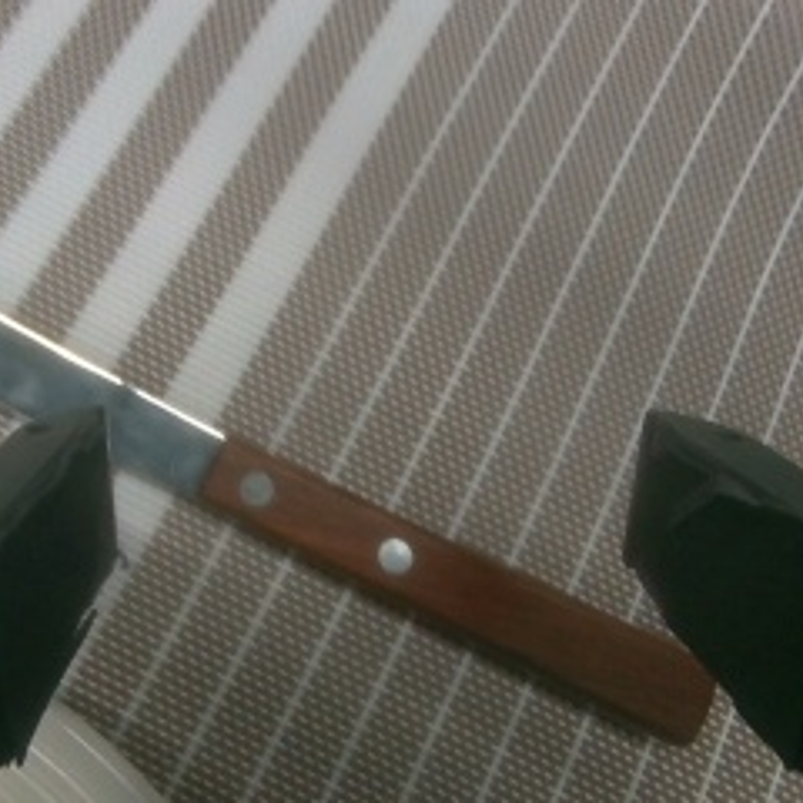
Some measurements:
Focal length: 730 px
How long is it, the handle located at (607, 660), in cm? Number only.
10.5

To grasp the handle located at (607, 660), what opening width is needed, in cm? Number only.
1.6

